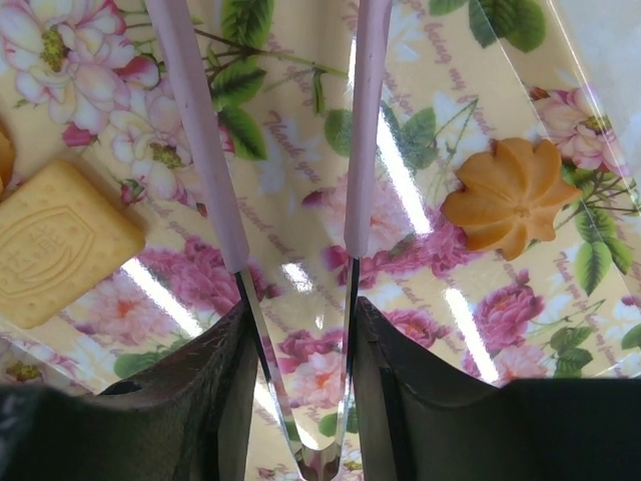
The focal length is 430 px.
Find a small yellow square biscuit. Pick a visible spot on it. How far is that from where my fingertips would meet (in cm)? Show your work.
Where the fingertips would meet: at (307, 303), depth: about 14.9 cm
Small yellow square biscuit: at (54, 239), depth: about 12.9 cm
Forward = object depth - fingertip depth = 12.9 - 14.9 = -2.0 cm
Right of the fingertips: about -7.5 cm
Down from the fingertips: about -2.1 cm
Distance = sqrt(forward^2 + right^2 + down^2) = sqrt((-2.0)^2 + (-7.5)^2 + (-2.1)^2) = 8.0 cm
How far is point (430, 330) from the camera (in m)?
0.17
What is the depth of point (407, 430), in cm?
6.1
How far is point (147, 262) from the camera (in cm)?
14.4
